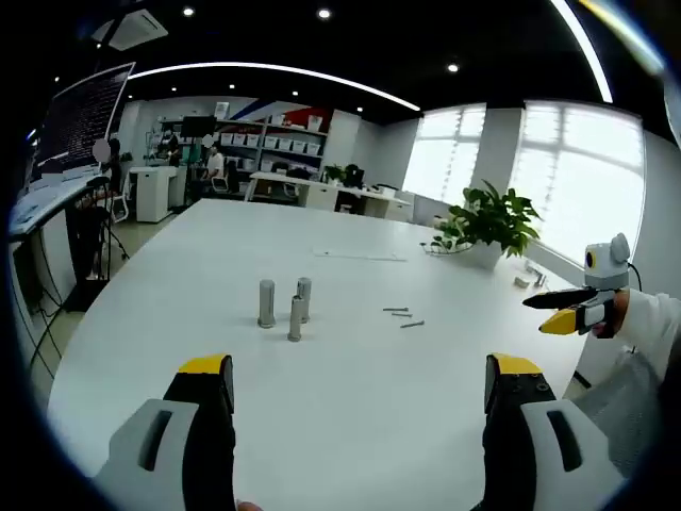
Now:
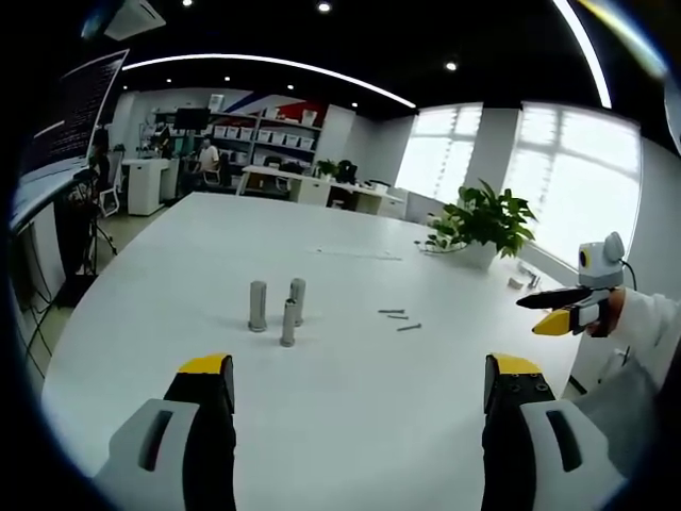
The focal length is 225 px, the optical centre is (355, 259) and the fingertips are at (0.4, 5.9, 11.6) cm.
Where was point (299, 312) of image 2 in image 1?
[306, 309]
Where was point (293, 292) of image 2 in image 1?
[299, 290]
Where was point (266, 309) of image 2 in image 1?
[274, 306]
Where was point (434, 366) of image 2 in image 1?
[437, 362]
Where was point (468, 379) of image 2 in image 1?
[472, 375]
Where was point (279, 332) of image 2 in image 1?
[287, 328]
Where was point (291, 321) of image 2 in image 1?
[297, 317]
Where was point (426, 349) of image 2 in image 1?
[430, 347]
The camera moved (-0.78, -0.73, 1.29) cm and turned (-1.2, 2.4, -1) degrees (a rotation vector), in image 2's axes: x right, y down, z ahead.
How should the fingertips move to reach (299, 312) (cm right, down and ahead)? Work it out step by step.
Match in image 1: (306, 309)
Lens distortion: small
Without the rotation = (306, 309) rotated by (1.2, -2.4, 1) degrees = (295, 304)
Disparity in y = 304 − 312 = -8 px, too small to triangulate
Depth by eye ≈ 28.7 cm
Right of the camera ≈ -7.4 cm
Down from the camera ≈ 7.0 cm
From the fingertips = (right, down, depth) − fingertips = (-7.4, 7.0, 28.7) − (0.4, 5.9, 11.6) = (-7.8, 1.1, 17.1) cm
Between the fingers? no
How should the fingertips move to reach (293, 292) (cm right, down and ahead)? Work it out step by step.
Match in image 1: (299, 290)
Lens distortion: small
Without the rotation = (299, 290) rotated by (1.2, -2.4, 1) degrees = (289, 284)
Disparity in y = 284 − 292 = -8 px, too small to triangulate
Depth by eye ≈ 27.3 cm
Right of the camera ≈ -7.8 cm
Down from the camera ≈ 4.1 cm
From the fingertips = (right, down, depth) − fingertips = (-7.8, 4.1, 27.3) − (0.4, 5.9, 11.6) = (-8.2, -1.8, 15.7) cm
Between the fingers? no
